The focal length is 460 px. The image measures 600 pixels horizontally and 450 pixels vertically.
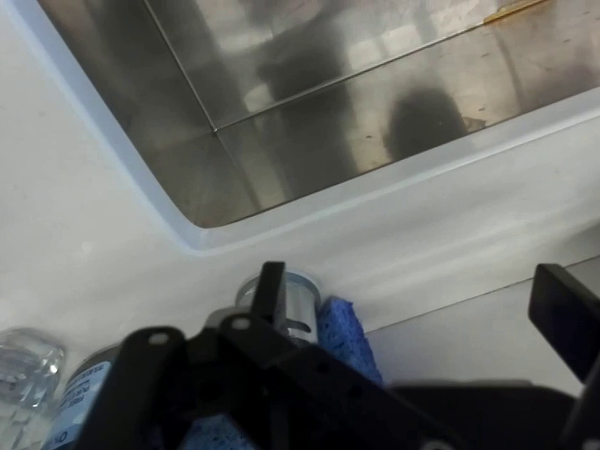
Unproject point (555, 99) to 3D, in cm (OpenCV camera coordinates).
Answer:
(12.6, -6.2, 22.1)

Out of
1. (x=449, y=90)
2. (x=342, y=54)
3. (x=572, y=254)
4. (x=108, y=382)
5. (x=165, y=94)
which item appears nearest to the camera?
(x=108, y=382)

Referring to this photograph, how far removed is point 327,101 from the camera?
1.108 feet

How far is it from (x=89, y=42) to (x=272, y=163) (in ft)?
0.383

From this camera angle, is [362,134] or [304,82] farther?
[304,82]

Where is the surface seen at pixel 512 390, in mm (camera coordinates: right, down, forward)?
(44, 34, 93)

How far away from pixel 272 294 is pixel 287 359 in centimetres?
4.0

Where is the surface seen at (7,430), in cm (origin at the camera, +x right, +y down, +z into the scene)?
(-14.7, 10.3, 23.7)

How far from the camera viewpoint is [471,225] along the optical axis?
23.0 centimetres

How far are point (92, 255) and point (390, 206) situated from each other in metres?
0.144

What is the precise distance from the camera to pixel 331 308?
0.792 feet

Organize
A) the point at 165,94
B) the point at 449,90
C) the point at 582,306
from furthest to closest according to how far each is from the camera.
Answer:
1. the point at 165,94
2. the point at 449,90
3. the point at 582,306

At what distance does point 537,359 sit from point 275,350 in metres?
0.185

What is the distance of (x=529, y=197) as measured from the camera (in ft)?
0.729

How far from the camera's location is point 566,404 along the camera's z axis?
0.283ft

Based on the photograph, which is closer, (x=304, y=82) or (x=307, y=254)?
(x=307, y=254)

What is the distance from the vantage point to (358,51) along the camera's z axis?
34.7 centimetres

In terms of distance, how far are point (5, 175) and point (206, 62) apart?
18.6 cm

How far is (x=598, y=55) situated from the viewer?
0.780 ft

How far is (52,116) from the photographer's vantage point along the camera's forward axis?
183 millimetres

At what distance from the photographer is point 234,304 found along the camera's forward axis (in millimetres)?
246

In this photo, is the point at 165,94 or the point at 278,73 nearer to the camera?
the point at 165,94

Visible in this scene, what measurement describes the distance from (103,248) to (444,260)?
171 millimetres
